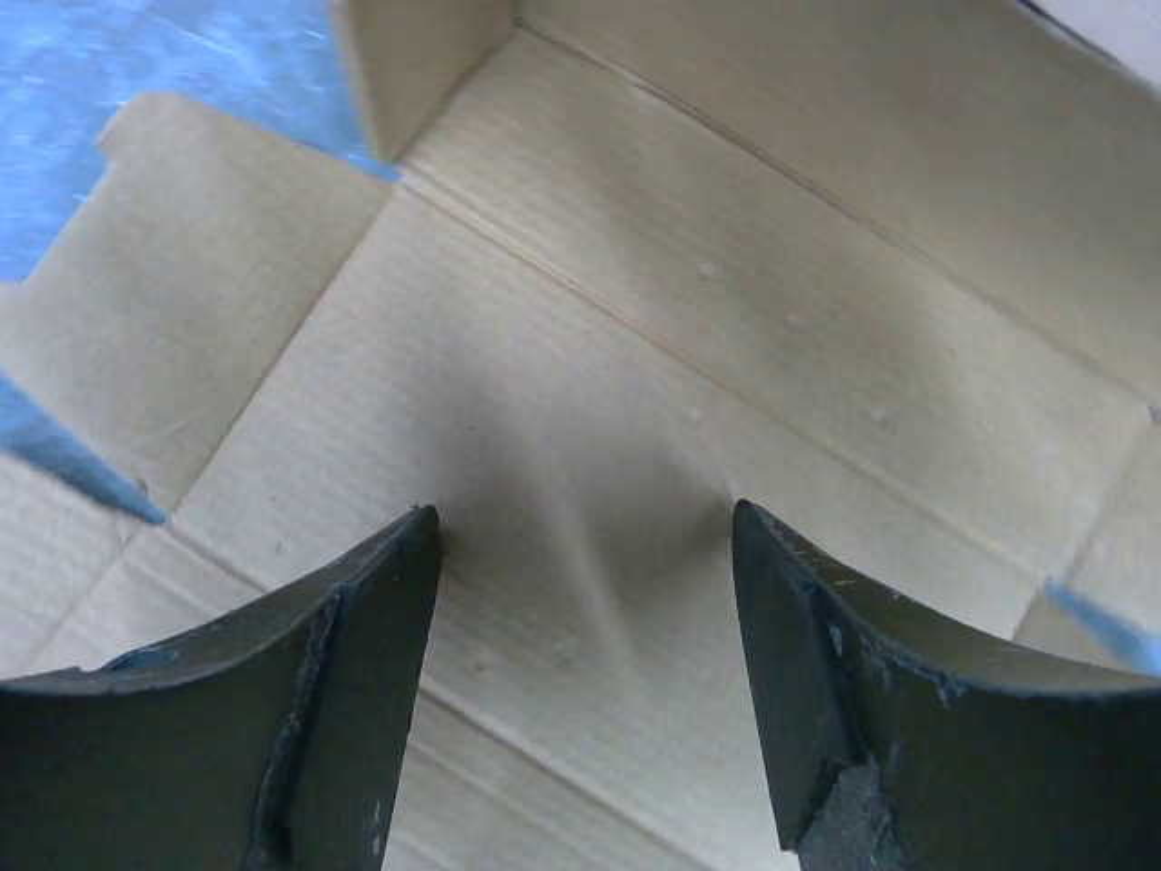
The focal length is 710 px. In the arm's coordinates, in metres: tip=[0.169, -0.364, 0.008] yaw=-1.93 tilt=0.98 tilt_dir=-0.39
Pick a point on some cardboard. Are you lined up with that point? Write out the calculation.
Cardboard: pixel (728, 258)
Going straight down, the gripper lands at: (580, 530)
Error right in the picture ≈ 0.033 m
Error up in the picture ≈ 0.059 m
Picture right, in the arm's axes = (cos(yaw), sin(yaw)) = (cos(-1.93), sin(-1.93)) = (-0.352, -0.936)
Picture up, in the arm's axes = (-sin(yaw), cos(yaw)) = (0.936, -0.352)
Move = error right * picture right + error up * picture up = 0.033 * (-0.352, -0.936) + 0.059 * (0.936, -0.352) = (0.044, -0.052) m
New position = tip + move = (0.169, -0.364) + (0.044, -0.052) = (0.213, -0.416) m
Distance to move = sqrt(0.044^2 + (-0.052)^2) = 0.068 m
Lined up (within 0.02 m)? 0.068 >= 0.02, so no
